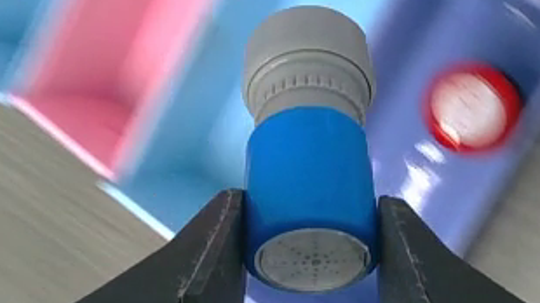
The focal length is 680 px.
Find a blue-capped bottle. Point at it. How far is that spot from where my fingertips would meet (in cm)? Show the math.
Where the fingertips would meet: pixel (313, 208), depth ≈ 14.9 cm
Blue-capped bottle: pixel (310, 75), depth ≈ 15.1 cm
Forward = object depth − fingertip depth = 15.1 − 14.9 = 0.2 cm
Right of the fingertips ≈ -0.1 cm
Down from the fingertips ≈ -2.9 cm
Total distance = √(forward² + right² + down²) = √(0.2² + (-0.1)² + (-2.9)²) = 2.9 cm
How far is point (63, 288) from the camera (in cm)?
42.4
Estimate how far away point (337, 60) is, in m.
0.155
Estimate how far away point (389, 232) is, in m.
0.129
